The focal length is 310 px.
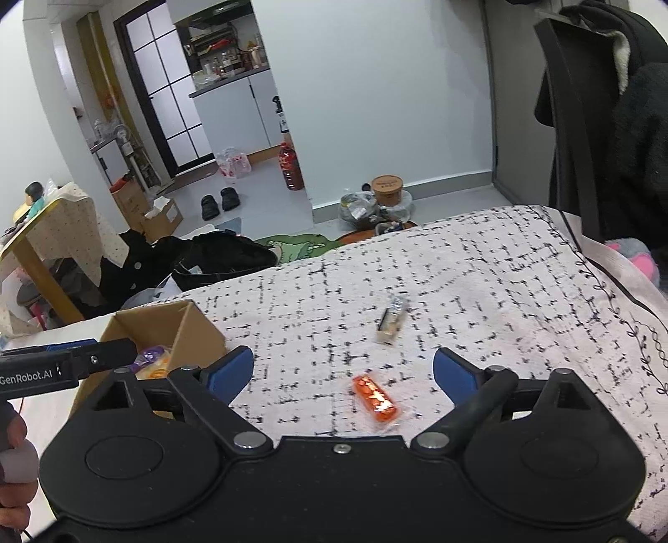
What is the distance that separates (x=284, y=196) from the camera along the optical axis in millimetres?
1771

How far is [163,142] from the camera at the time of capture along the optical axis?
259.4 cm

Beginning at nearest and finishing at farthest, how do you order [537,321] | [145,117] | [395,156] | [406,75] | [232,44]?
[537,321], [406,75], [395,156], [232,44], [145,117]

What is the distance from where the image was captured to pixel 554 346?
248mm

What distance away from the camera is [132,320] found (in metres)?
0.35

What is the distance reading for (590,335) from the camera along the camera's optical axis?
254mm

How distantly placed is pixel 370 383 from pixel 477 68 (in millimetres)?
1387

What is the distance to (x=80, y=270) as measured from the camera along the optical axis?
117.8 centimetres

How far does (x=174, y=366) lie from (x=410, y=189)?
4.406 feet

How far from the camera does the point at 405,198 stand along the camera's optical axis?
4.312 ft

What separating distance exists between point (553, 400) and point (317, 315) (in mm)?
349

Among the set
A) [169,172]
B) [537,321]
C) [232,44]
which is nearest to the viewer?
[537,321]

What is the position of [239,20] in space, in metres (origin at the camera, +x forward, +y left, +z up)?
(1.967, 0.917, 2.279)

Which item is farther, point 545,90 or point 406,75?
point 406,75

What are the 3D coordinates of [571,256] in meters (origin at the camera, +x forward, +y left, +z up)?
(0.324, -0.296, 0.025)

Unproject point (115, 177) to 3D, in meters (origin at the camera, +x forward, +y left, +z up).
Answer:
(2.117, 2.006, 0.867)

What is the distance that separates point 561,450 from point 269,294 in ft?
1.43

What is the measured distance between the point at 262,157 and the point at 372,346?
2.38 meters

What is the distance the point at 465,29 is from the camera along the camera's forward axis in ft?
3.06

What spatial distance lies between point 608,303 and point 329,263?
0.38 m

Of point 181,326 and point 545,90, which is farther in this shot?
point 545,90

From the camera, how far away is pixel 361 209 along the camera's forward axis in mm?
1260

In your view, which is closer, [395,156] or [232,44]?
[395,156]
